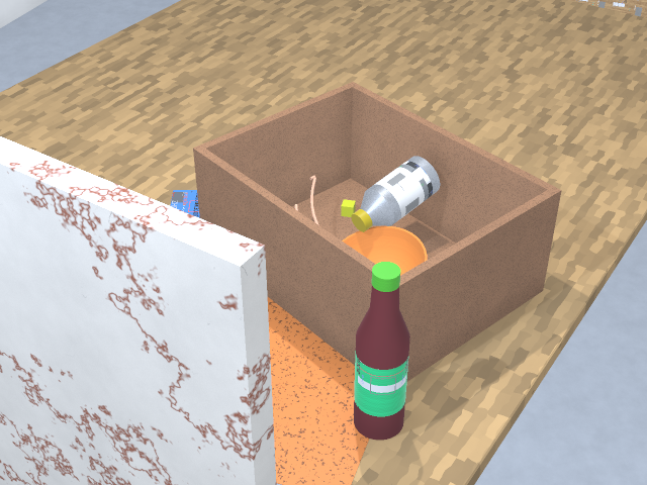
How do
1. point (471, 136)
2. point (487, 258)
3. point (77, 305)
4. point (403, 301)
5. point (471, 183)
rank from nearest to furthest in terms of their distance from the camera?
1. point (77, 305)
2. point (403, 301)
3. point (487, 258)
4. point (471, 183)
5. point (471, 136)

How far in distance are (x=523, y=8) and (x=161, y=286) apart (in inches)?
69.99

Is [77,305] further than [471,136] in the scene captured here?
No

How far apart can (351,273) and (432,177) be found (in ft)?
0.904

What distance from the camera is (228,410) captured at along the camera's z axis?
515 mm

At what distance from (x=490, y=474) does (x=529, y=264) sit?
0.956 m

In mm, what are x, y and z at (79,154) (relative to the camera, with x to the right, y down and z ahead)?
(-419, -152, 1601)

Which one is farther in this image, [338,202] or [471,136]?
[471,136]

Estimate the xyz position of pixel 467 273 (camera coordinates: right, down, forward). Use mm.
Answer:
(177, 38, 1144)

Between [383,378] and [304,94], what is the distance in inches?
33.98

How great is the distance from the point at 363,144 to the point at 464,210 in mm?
215

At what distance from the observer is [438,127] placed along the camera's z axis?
133.6cm

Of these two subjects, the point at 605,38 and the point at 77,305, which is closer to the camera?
the point at 77,305

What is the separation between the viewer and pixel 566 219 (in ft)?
4.747

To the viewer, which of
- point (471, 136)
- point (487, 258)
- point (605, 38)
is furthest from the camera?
point (605, 38)

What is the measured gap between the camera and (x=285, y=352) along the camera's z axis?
1211mm

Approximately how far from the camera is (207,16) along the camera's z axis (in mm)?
2059

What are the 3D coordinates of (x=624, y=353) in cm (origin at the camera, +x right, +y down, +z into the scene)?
(76.3, 28.1, 236.9)

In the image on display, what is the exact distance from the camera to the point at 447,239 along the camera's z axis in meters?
1.400

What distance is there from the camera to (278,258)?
1.232m

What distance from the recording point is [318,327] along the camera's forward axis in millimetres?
1224

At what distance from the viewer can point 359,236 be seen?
131.2 centimetres

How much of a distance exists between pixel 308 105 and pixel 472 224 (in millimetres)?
299
